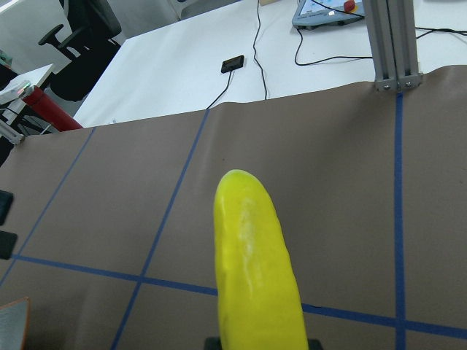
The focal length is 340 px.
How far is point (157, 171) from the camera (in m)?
0.73
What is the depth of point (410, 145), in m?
0.49
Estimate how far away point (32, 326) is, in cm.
62.9
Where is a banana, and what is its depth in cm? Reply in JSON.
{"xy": [260, 311], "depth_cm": 13.3}
